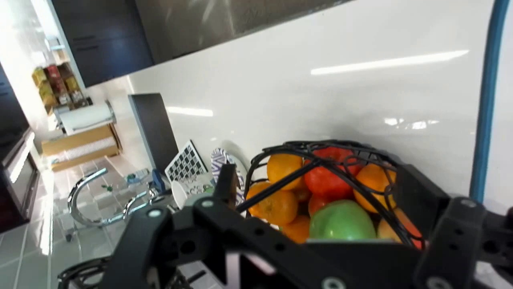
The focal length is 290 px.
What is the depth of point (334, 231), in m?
0.295
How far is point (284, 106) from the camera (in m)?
0.472
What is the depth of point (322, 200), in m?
0.376
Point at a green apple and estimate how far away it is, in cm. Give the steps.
Location: (341, 221)
Edges: (311, 220), (370, 220)
Size in pixels = 370 − 311 = 59 px
Actual size ≈ 6.2 cm
Depth = focal length × actual size ÷ size in pixels = 290 × 6.2 ÷ 59 = 30.5 cm
